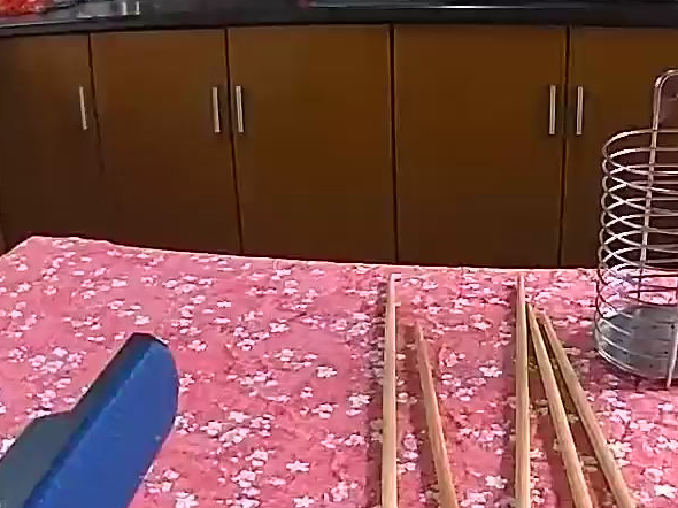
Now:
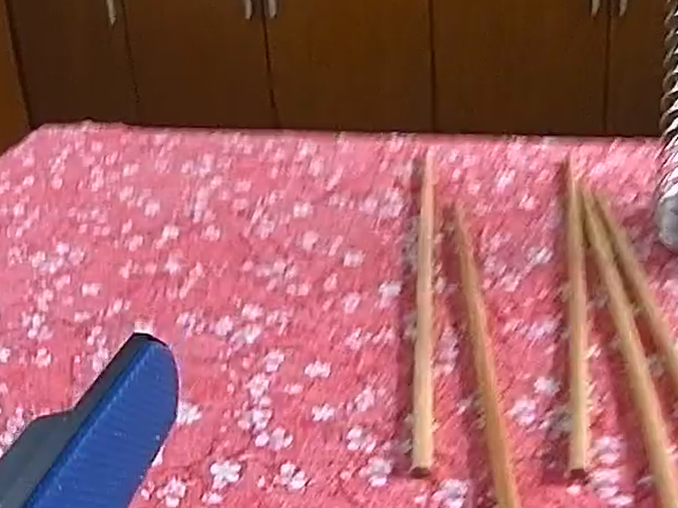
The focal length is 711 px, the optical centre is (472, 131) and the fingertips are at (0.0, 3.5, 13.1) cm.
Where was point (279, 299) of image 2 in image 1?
[261, 406]
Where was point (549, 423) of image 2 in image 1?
out of view
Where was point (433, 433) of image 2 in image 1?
out of view
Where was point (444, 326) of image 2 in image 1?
[406, 432]
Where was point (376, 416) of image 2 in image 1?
[349, 505]
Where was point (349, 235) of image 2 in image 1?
[322, 351]
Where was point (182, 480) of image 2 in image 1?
out of view
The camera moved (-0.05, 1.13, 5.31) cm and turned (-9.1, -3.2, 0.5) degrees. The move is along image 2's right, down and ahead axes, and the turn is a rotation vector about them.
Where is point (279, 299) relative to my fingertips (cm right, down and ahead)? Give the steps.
Match in image 1: (261, 406)
Lens distortion: too large to triangulate
Depth by eye ≈ 32.9 cm
Right of the camera ≈ -9.3 cm
Down from the camera ≈ 8.1 cm
Offset = (right, down, depth) - fingertips = (-9.3, 8.1, 32.9) - (0.0, 3.5, 13.1) = (-9.3, 4.6, 19.8) cm
If I closed now, would that point be between the fingertips? no
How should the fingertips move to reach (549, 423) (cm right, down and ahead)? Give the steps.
Match in image 1: out of view, so can't triangulate
Depth by eye ≈ 25.3 cm
Right of the camera ≈ 2.9 cm
Down from the camera ≈ 11.1 cm
Offset = (right, down, depth) - fingertips = (2.9, 11.1, 25.3) - (0.0, 3.5, 13.1) = (2.9, 7.6, 12.2) cm
If I closed now, would that point be between the fingertips? no
